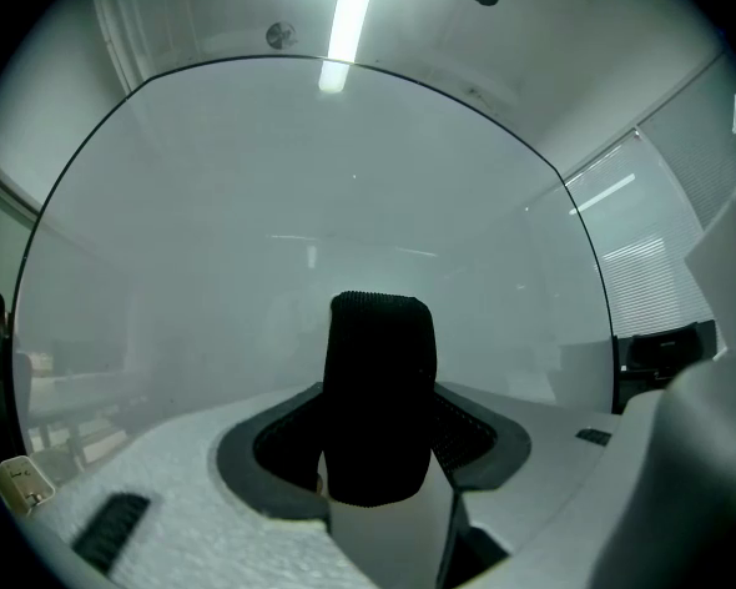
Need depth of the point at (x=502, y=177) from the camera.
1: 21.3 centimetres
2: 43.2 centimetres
1: 21.3 centimetres
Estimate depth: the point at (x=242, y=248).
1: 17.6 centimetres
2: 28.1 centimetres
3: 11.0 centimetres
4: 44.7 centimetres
3: 11.0 centimetres
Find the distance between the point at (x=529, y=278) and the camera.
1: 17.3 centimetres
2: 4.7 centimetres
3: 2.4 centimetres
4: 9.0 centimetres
1: 17.3 centimetres
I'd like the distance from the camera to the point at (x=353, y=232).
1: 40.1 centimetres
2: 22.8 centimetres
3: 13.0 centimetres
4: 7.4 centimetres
3: 13.0 centimetres
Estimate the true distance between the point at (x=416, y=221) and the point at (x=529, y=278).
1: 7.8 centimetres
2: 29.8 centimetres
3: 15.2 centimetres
3: 15.2 centimetres
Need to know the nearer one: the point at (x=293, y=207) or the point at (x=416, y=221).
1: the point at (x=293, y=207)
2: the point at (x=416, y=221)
1: the point at (x=293, y=207)
